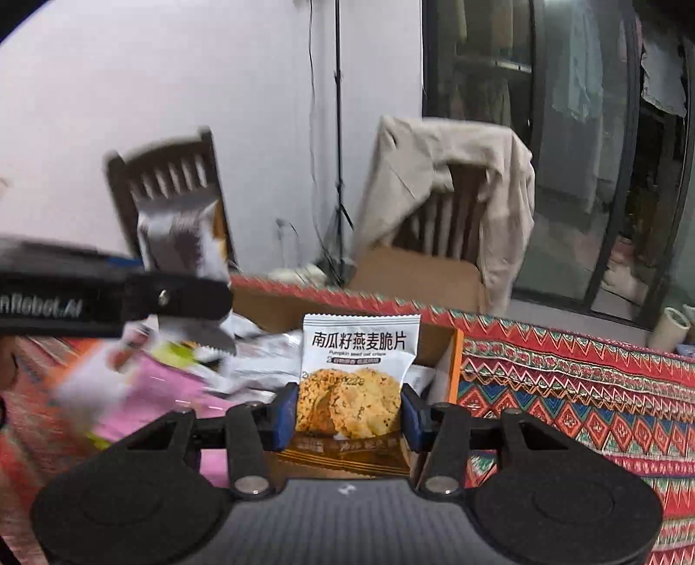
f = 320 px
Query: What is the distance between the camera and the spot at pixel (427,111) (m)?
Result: That's 1.395 m.
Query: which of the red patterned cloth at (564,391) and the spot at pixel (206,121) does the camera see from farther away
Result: My answer is the spot at pixel (206,121).
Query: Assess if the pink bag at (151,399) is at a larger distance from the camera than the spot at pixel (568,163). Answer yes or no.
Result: no
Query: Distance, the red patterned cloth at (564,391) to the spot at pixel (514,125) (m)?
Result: Roughly 1.630 m.
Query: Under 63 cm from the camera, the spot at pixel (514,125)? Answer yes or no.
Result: no
